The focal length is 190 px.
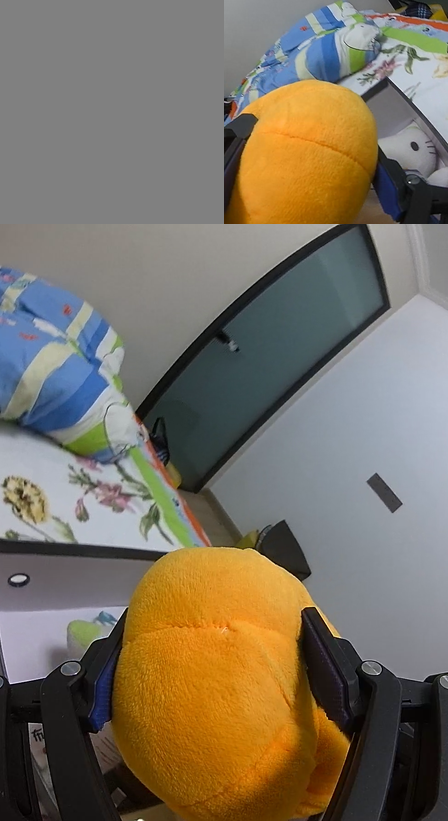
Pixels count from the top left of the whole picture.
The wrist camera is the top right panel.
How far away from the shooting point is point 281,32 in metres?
1.112

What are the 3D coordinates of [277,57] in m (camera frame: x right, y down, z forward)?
(-0.320, -0.306, 0.981)

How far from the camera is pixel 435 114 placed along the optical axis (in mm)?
289

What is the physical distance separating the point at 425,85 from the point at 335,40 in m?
0.334

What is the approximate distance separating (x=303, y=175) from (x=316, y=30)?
101.5 centimetres

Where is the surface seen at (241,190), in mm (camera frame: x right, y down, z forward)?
(-43, 39, 76)

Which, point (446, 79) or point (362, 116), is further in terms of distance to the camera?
point (446, 79)

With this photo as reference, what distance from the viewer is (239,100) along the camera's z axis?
816 millimetres

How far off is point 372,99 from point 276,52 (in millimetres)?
878

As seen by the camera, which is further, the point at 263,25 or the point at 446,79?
the point at 263,25

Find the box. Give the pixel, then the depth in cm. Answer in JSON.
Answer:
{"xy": [404, 100], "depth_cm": 23.1}

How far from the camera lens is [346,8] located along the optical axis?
3.249ft

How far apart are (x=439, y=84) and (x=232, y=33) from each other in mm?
1226

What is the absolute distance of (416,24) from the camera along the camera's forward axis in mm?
542

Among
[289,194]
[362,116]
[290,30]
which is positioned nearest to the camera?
[289,194]

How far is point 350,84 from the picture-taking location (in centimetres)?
57.1

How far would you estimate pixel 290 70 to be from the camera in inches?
23.33

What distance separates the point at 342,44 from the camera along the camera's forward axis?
560 mm
